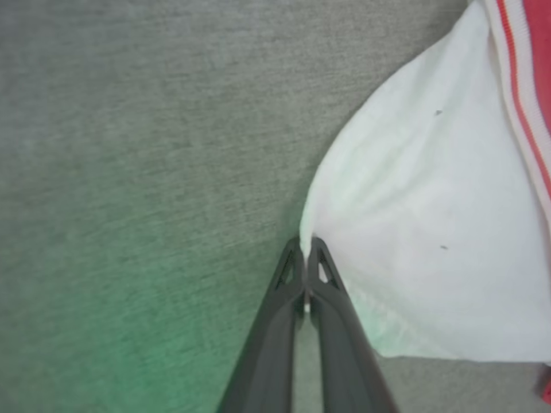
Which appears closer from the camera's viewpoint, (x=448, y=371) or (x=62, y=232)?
(x=62, y=232)

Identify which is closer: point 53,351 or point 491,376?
point 53,351

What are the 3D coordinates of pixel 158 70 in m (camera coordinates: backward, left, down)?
(-0.094, 0.038, -0.044)

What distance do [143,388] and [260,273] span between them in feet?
0.188

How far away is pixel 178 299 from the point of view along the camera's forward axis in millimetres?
101

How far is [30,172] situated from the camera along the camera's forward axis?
93mm

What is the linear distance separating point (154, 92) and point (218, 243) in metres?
0.054

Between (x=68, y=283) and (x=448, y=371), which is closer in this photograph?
(x=68, y=283)

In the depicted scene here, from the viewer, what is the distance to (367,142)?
94 mm

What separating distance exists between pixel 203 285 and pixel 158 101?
0.063 m

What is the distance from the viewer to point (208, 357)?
10.5cm

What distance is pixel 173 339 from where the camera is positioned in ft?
0.338

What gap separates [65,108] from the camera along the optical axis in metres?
0.092

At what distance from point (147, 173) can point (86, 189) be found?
19 mm

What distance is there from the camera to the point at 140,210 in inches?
3.82

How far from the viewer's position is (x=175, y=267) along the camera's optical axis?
10.0 centimetres

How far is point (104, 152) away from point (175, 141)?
2.2 cm

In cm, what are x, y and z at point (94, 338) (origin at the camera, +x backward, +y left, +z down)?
(-10.0, 6.0, 4.4)

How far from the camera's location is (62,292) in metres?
0.098

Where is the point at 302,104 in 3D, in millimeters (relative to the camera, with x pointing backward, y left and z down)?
(-98, -9, -36)

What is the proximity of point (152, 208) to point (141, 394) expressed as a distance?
66mm
